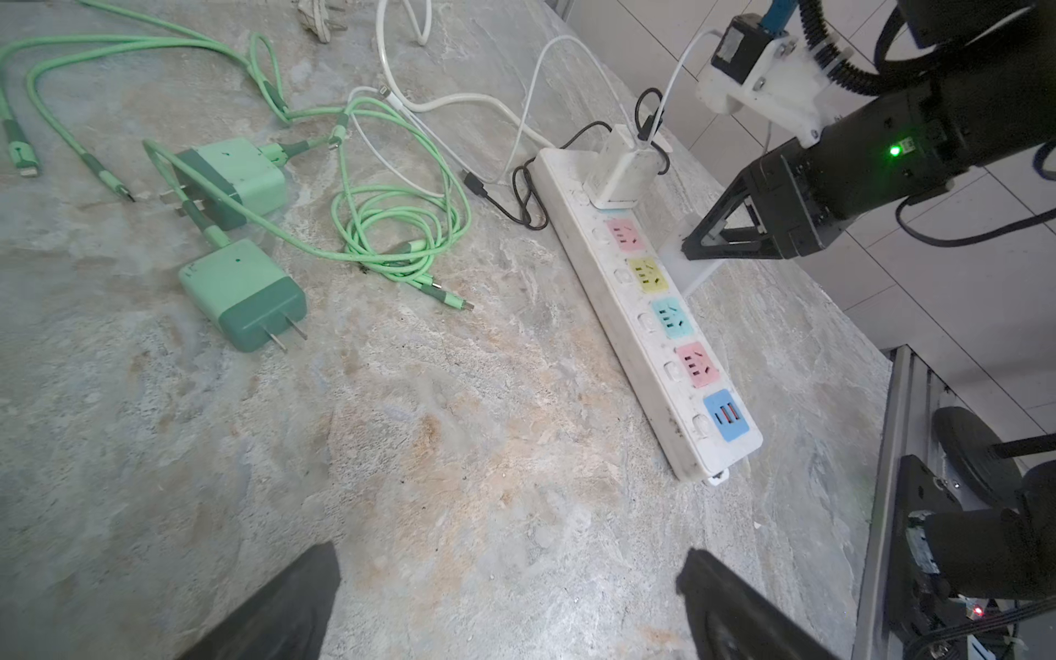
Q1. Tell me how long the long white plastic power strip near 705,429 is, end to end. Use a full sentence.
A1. Lengthwise, the long white plastic power strip near 705,429 comes in at around 30.7cm.

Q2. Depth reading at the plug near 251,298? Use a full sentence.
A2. The camera's distance to the plug near 251,298 comes out to 19.7cm.

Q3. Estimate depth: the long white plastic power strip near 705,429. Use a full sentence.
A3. In this image, the depth of the long white plastic power strip near 705,429 is roughly 27.7cm.

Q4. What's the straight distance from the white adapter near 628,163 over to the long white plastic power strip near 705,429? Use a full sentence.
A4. Going straight from the white adapter near 628,163 to the long white plastic power strip near 705,429 covers 21.0cm.

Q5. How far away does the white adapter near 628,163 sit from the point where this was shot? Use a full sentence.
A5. In this image, the depth of the white adapter near 628,163 is roughly 31.0cm.

